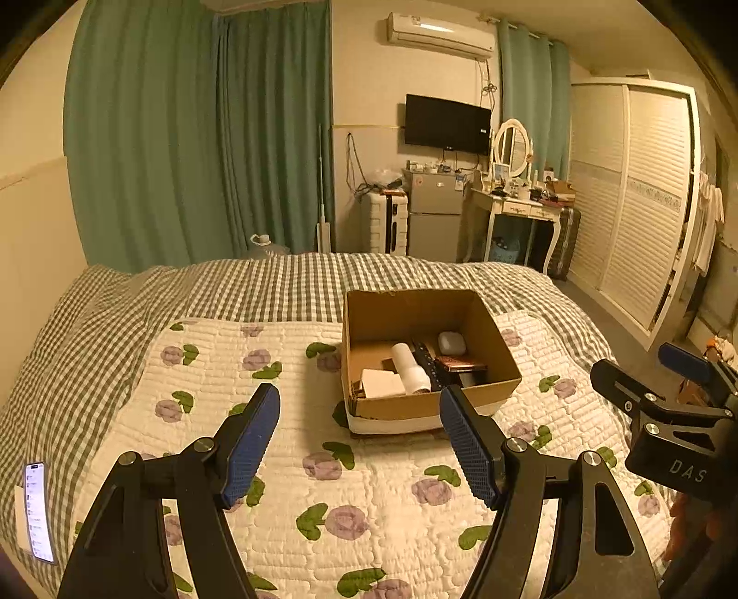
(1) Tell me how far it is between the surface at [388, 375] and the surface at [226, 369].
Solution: ~25.9 centimetres
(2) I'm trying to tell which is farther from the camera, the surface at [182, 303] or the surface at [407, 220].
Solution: the surface at [407, 220]
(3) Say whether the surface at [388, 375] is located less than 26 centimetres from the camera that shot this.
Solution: no
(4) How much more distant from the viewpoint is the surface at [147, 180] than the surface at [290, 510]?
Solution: ~75.2 centimetres
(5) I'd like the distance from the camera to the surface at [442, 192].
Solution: ~183.1 centimetres
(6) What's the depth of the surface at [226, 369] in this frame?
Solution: ~42.1 centimetres
